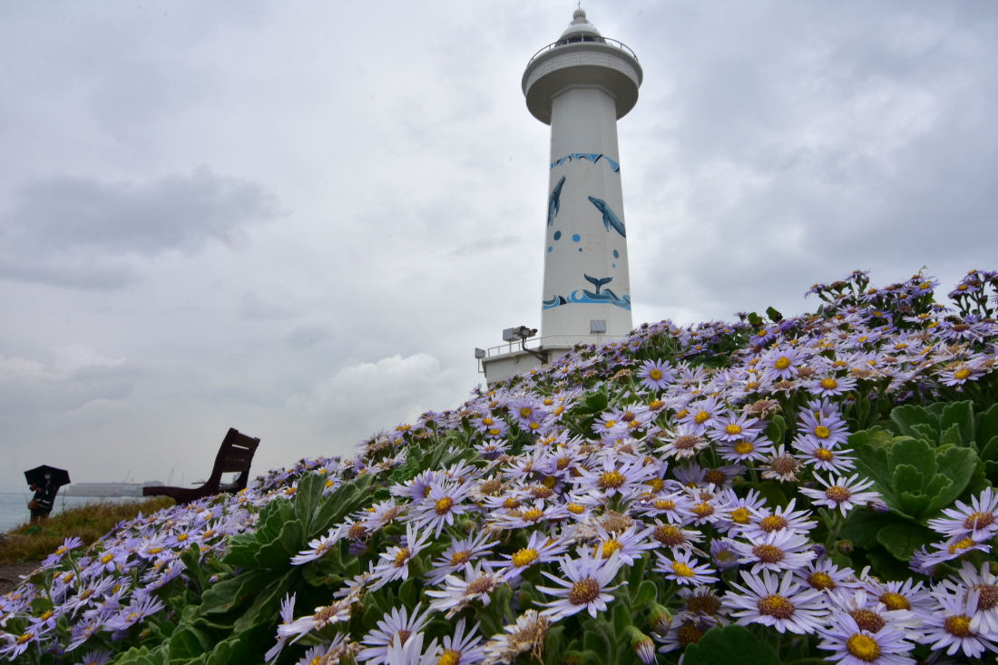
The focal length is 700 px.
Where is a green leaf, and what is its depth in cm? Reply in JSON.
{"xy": [235, 591], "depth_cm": 54.6}
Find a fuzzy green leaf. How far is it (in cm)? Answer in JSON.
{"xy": [730, 648], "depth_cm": 39.0}
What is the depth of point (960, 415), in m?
0.591
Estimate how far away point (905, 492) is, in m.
0.495
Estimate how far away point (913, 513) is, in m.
0.493
